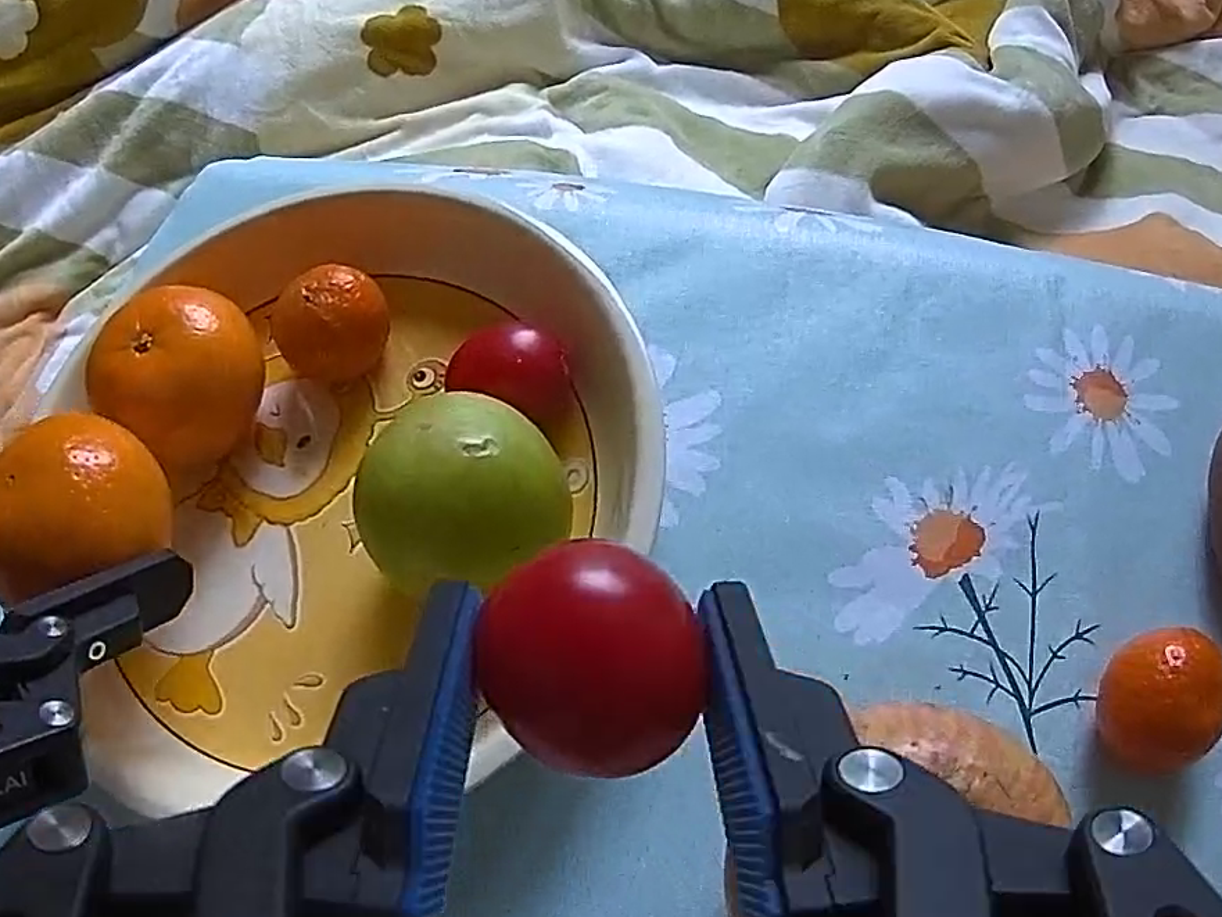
(1) Is the red tomato at (591, 659) narrow enough relative to a 0.066 m gripper opening?
Solution: Yep
(2) For the mandarin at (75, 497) to end up at the red tomato at (591, 659), does it shift right or left?
Solution: Right
(3) Would a robot that picked up the red tomato at (591, 659) and carried it to the mandarin need to move it farther from the camera or closer to the camera?
Solution: Farther
